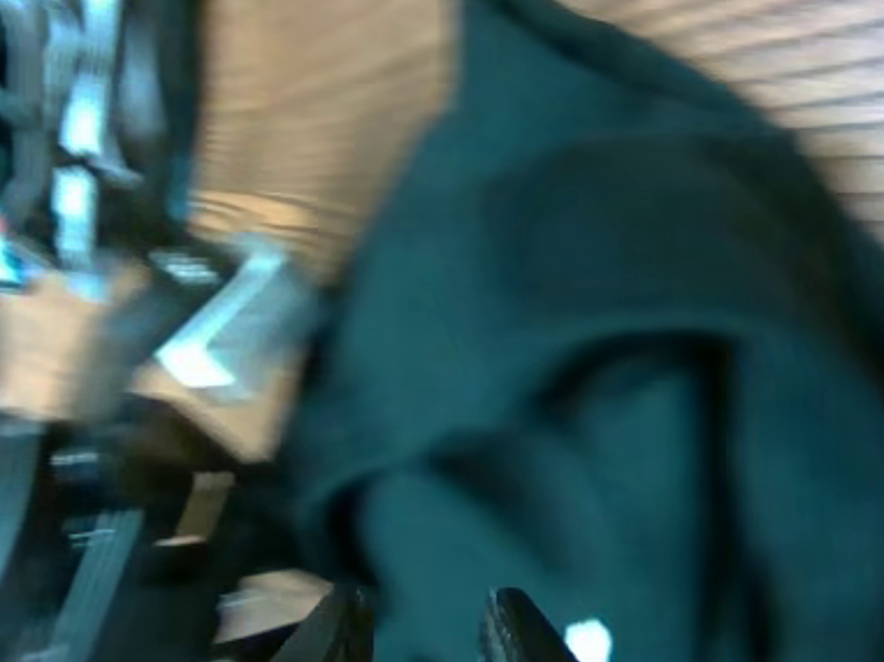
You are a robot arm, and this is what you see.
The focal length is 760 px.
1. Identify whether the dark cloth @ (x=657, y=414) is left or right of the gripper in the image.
Should be right.
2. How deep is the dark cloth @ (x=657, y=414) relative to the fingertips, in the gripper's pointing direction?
Roughly 6.7 cm ahead of the tips.
